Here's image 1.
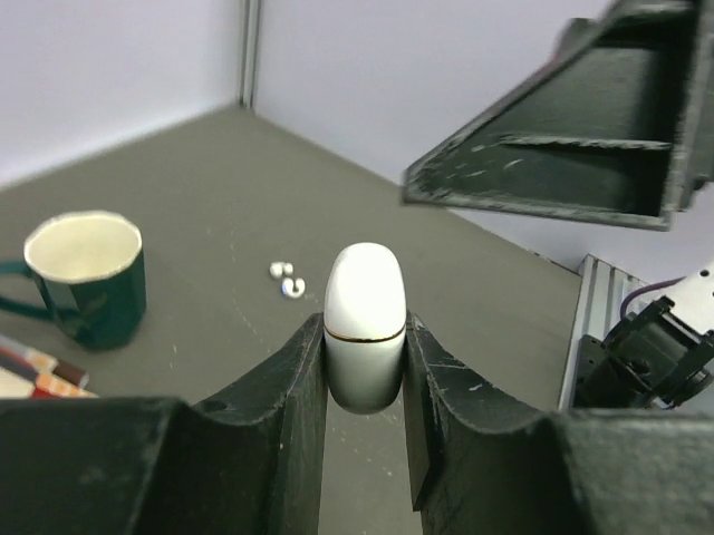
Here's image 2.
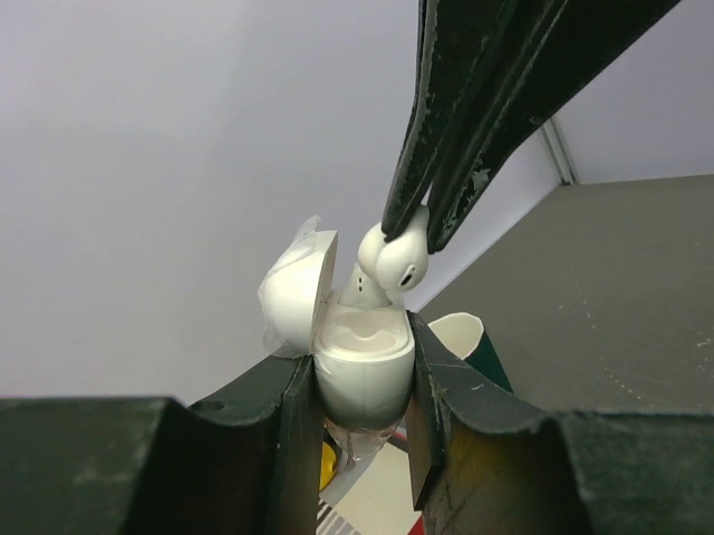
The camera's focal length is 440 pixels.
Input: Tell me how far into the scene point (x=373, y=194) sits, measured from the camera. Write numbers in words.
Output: Twenty-eight inches
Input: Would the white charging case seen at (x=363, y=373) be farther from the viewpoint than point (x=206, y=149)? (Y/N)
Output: N
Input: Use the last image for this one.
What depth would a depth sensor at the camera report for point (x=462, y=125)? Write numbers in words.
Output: Four inches
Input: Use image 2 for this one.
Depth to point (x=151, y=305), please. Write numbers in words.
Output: Twenty-three inches
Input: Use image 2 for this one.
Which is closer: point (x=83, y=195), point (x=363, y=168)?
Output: Point (x=83, y=195)
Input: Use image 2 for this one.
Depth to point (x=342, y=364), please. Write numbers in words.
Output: Four inches
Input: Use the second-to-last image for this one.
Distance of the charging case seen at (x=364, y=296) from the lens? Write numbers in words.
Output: Four inches
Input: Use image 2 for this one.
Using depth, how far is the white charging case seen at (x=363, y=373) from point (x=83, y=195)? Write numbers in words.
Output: Twenty-two inches
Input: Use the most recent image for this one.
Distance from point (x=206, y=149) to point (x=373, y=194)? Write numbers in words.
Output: Ten inches
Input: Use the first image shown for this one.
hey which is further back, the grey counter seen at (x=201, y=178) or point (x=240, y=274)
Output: The grey counter seen at (x=201, y=178)
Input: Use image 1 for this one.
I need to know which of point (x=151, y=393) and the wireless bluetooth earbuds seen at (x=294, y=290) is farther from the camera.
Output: The wireless bluetooth earbuds seen at (x=294, y=290)
